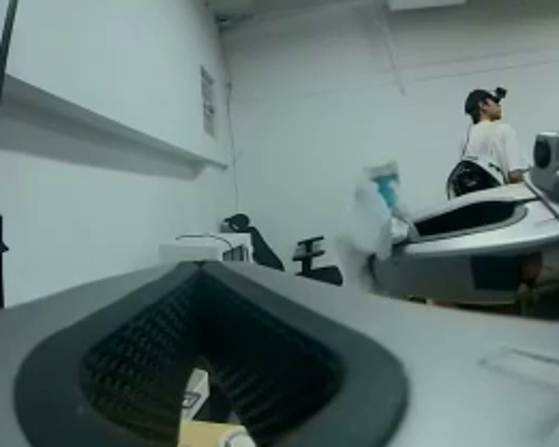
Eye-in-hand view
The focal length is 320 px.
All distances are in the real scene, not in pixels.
The Euclidean distance from the spot at <213, 45> to the spot at <54, 161> measures 2.50m.
Between the spot at <213, 45> and the spot at <54, 161>, the nearer to the camera turns out to be the spot at <54, 161>.
In the depth comparison of the spot at <54, 232> and the spot at <337, 167>, the closer one is the spot at <54, 232>.
The spot at <155, 31> has a depth from the camera of 1.48m.
The image puts the spot at <463, 18> at a depth of 3.12m.
The spot at <131, 86> is at a depth of 1.23m.
